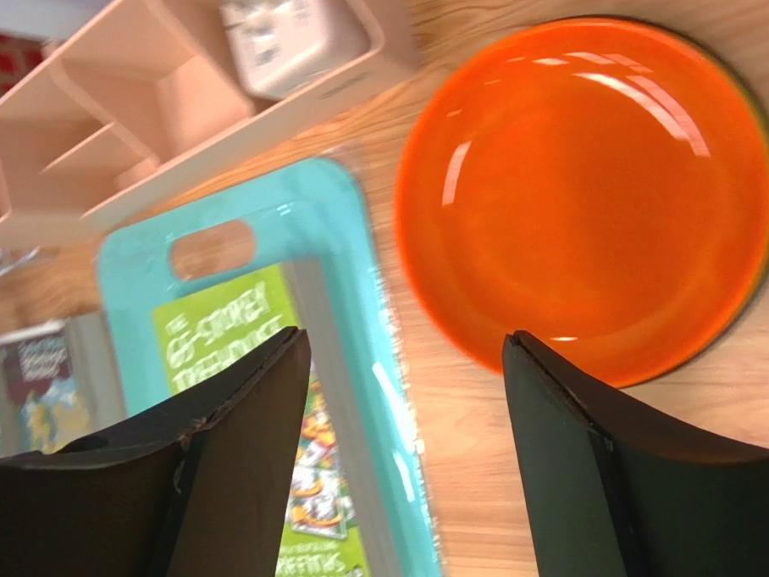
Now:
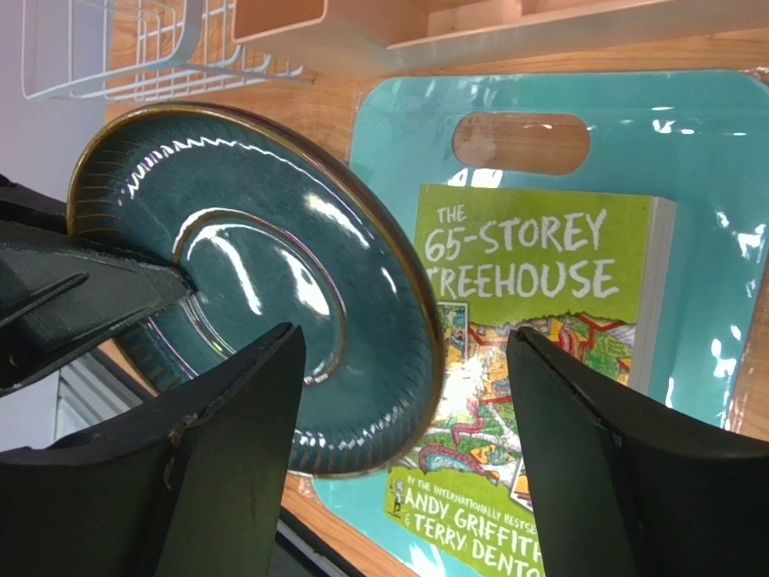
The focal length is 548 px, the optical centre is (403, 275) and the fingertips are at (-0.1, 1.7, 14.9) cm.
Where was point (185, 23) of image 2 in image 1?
out of view
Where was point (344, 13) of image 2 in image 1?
[27, 205]
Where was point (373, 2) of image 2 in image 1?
[51, 189]
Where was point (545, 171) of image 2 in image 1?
[235, 266]
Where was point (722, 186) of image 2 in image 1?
[336, 236]
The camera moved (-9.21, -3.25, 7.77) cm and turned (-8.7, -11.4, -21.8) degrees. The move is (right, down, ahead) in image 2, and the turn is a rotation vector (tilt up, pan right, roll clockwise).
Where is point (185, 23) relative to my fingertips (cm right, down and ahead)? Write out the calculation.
Same point in image 1: out of view, so can't triangulate
Depth by eye ≈ 29.8 cm
Right of the camera ≈ -12.0 cm
Down from the camera ≈ -13.9 cm
From the fingertips = (right, down, depth) - fingertips = (-12.0, -13.9, 29.8) - (-0.1, 1.7, 14.9) = (-11.9, -15.6, 14.9) cm
Between the fingers? no
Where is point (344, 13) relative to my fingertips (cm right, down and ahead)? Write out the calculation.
Same point in image 1: (27, 205)
Lens distortion: small
Without the rotation = (27, 205) rotated by (8.7, 11.4, 21.8) degrees = (217, 22)
Parallax in x = 217 - 344 = -127 px
Pixels from centre = 217 - 403 = -186 px
Depth = (focal length × move right - pixels from centre × move ahead) / parallax = (548 × (-9.21) - (-186) × 7.77) / (-127) = (-5047.08 - (-1445.22)) / (-127) = -3601.86 / (-127) = 28.4 cm
Right of the camera = (x - centre x) × depth / focal length = (344 - 403) × 28.4 / 548 = -3.1 cm
Down from the camera = (y - centre y) × depth / focal length = (13 - 275) × 28.4 / 548 = -13.6 cm
From the fingertips = (right, down, depth) - fingertips = (-3.1, -13.6, 28.4) - (-0.1, 1.7, 14.9) = (-3.0, -15.3, 13.5) cm
Between the fingers? no
